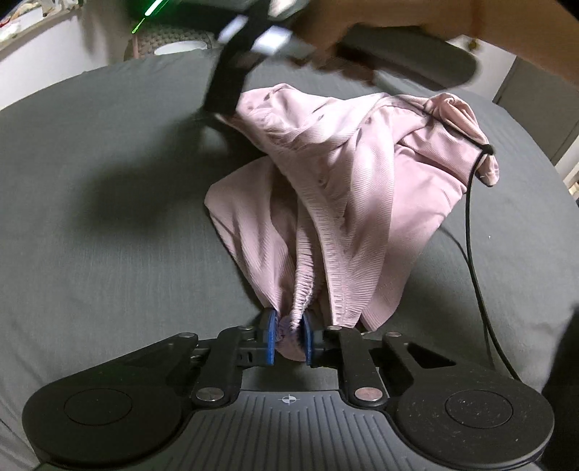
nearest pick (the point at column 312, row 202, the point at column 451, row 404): point at column 451, row 404
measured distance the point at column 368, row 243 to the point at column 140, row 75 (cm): 41
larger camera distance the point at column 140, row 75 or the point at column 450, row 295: point at column 140, row 75
